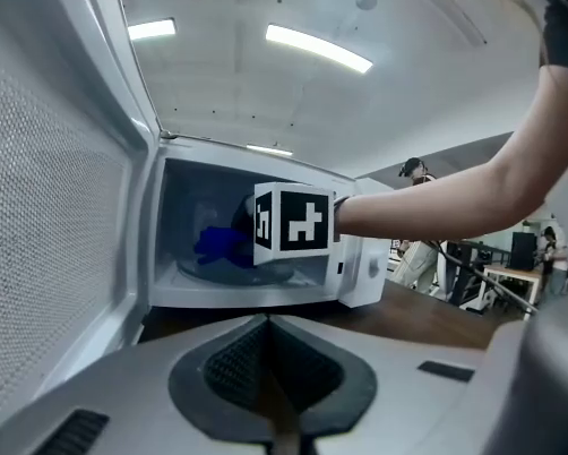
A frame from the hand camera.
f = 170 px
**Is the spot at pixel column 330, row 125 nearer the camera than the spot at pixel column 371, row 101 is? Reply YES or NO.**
NO

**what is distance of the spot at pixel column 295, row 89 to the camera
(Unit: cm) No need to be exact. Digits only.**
301

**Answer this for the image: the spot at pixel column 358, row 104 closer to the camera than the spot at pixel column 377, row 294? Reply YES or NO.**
NO

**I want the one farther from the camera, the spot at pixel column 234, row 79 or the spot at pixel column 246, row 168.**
spot at pixel column 234, row 79

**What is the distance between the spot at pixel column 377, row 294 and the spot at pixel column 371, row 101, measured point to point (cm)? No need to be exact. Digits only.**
413

